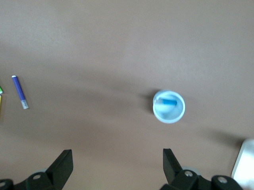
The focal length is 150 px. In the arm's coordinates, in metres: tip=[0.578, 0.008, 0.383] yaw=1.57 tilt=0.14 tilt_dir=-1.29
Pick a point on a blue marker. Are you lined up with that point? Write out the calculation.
Blue marker: at (170, 102)
Spot straight below the gripper: (138, 95)
Gap right in the picture ≈ 0.107 m
Gap up in the picture ≈ -0.019 m
Picture right, in the arm's axes = (cos(yaw), sin(yaw)) = (cos(1.57), sin(1.57)) = (0.001, 1.000)
Picture up, in the arm's axes = (-sin(yaw), cos(yaw)) = (-1.000, 0.001)
Move = gap right × picture right + gap up × picture up = 0.107 × (0.001, 1.000) + (-0.019) × (-1.000, 0.001) = (0.019, 0.107) m
New position = tip + move = (0.578, 0.008) + (0.019, 0.107) = (0.597, 0.115) m
Distance to move = √(0.019² + 0.107²) = 0.109 m
Lined up (within 0.02 m)? 0.109 ≥ 0.02, so no
